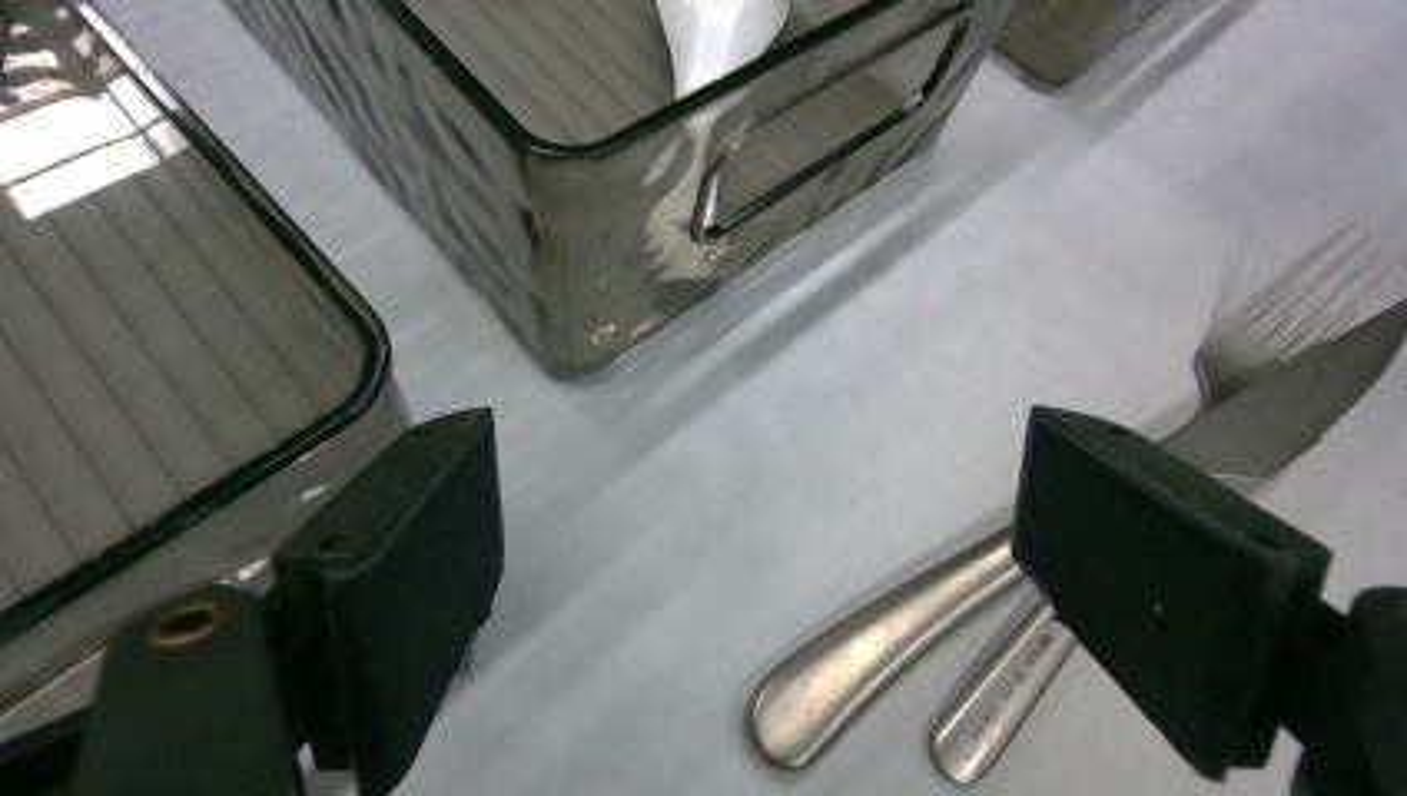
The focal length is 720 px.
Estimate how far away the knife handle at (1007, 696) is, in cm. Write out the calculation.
Actual size ≈ 1.4 cm
Opposite edges: (975, 671), (1027, 713)
Size in the image = √((1027 - 975)² + (713 - 671)²) = 67 px
Depth = focal length · actual size / size in the image = 720 · 1.4 / 67 = 15.0 cm
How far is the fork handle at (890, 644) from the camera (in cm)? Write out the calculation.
Actual size ≈ 1.6 cm
Opposite edges: (860, 610), (908, 665)
Size in the image = √((908 - 860)² + (665 - 610)²) = 73 px
Depth = focal length · actual size / size in the image = 720 · 1.6 / 73 = 15.8 cm
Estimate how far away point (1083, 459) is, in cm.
8.3
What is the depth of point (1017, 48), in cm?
24.4
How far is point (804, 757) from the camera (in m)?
0.146
